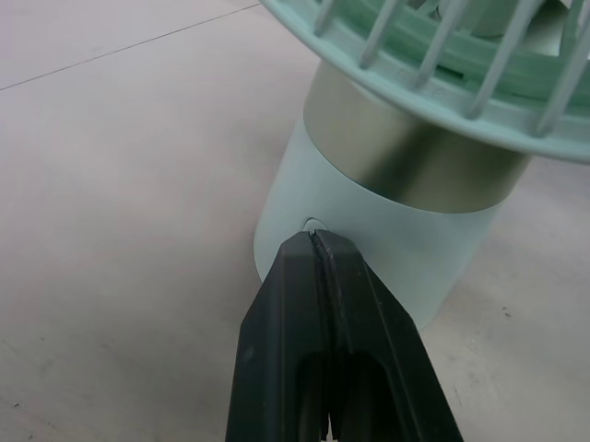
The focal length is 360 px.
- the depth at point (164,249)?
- about 13.7 cm
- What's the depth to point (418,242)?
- about 9.6 cm
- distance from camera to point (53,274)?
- about 12.3 cm
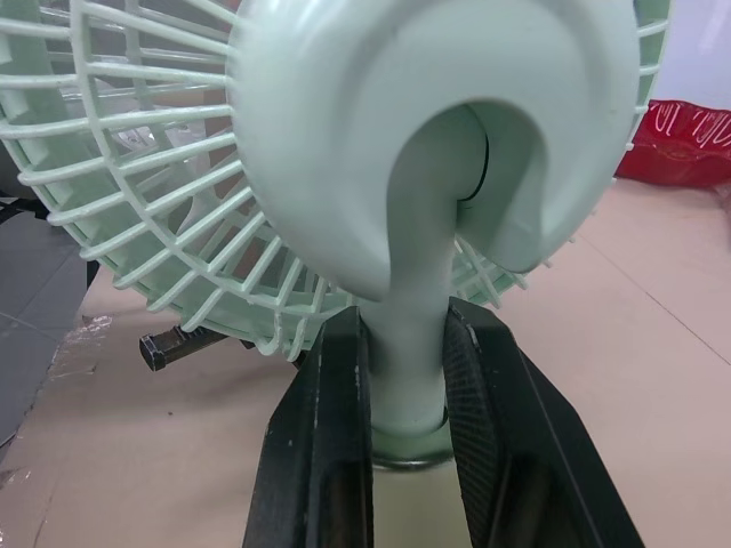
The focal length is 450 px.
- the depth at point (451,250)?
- about 7.7 cm
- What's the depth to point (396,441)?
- about 10.0 cm
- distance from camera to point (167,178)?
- about 8.3 cm
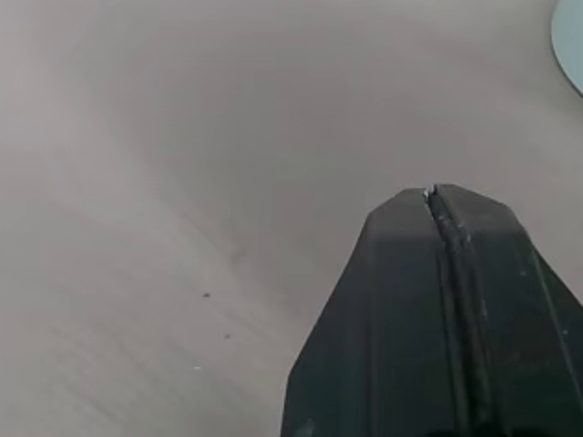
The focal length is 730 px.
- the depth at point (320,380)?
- about 6.4 cm
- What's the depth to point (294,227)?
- about 16.5 cm
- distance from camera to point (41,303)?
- about 15.6 cm
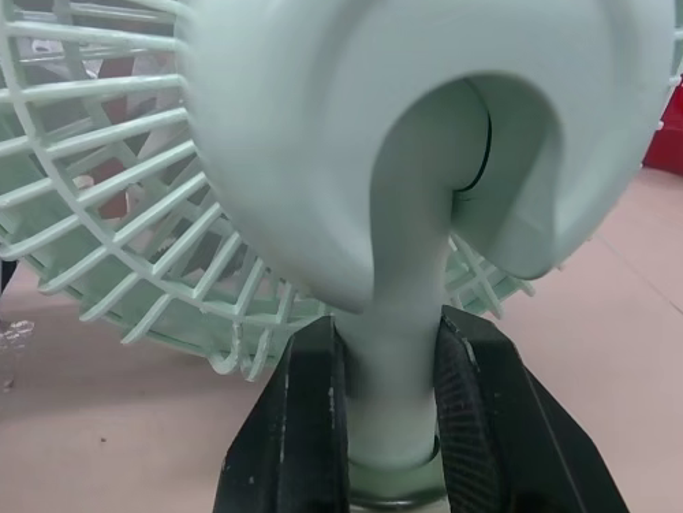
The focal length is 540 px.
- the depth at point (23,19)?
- about 7.1 cm
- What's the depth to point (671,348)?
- about 28.0 cm
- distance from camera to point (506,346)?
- about 7.1 cm
